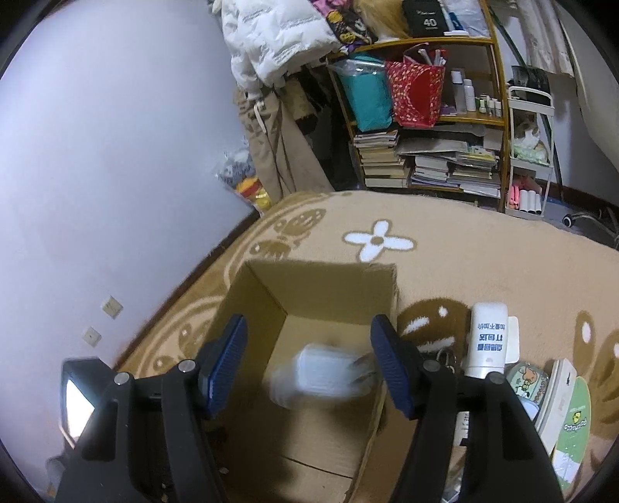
Work out how much farther pixel 485,180 lies from the camera than pixel 306,232 does.
=> 0.334 meters
How far back from the lens is pixel 492,349?
=> 0.155 meters
Depth reading at pixel 162,282?
=> 1.033 meters
Could you estimate how far pixel 232,305 is from the camera?
=> 0.208 meters
Is pixel 221,123 nearer to the camera than pixel 252,371, or the other way round?
=> pixel 252,371
Can you measure pixel 485,180 to pixel 162,282?
=> 1.575 meters
